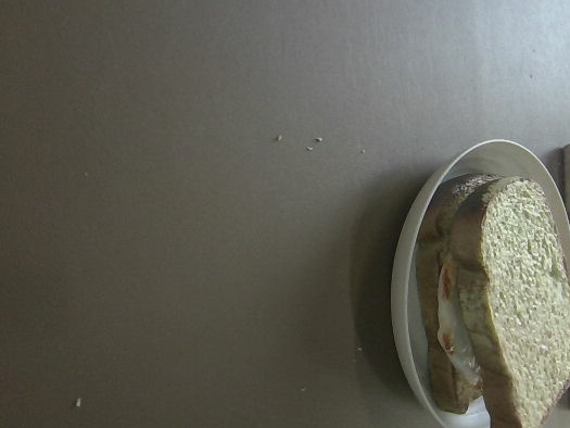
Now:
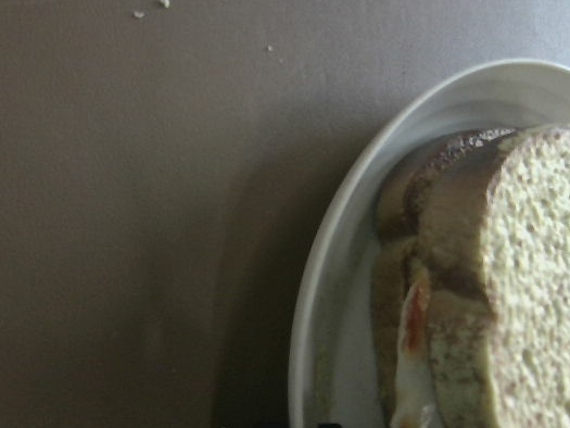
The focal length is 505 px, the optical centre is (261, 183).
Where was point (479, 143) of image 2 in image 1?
[469, 190]
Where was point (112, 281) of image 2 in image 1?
[310, 284]
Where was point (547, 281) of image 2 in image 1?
[506, 260]
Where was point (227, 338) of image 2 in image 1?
[357, 304]
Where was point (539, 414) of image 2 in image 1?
[507, 318]
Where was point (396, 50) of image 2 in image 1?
[416, 134]
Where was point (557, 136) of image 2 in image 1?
[506, 188]
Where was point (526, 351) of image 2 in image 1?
[500, 292]
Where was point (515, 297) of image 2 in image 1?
[495, 269]
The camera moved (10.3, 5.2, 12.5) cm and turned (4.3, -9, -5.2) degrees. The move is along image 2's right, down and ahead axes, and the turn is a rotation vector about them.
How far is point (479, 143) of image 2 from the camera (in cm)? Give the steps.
Match in image 1: (469, 190)
Lens distortion: small
Without the rotation = (469, 190) rotated by (-4.3, 9, 5.2) degrees = (567, 255)
Parallax in y = 255 - 143 = 112 px
Pixels from centre = 255 - 183 = 72 px
Depth = (focal length × move down - pixels from centre × move ahead) / parallax = (505 × 5.2 - 72 × 12.5) / 112 = (2626 - 900) / 112 = 1726 / 112 = 15.4 cm
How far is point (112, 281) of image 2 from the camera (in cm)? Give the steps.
Match in image 1: (310, 284)
Lens distortion: small
Without the rotation = (310, 284) rotated by (-4.3, 9, 5.2) degrees = (382, 335)
Parallax in x = 382 - 112 = 270 px
Pixels from centre = 382 - 261 = 121 px
Depth = (focal length × move right - pixels from centre × move ahead) / parallax = (505 × 10.3 - 121 × 12.5) / 270 = (5201.5 - 1512.5) / 270 = 3689 / 270 = 13.7 cm
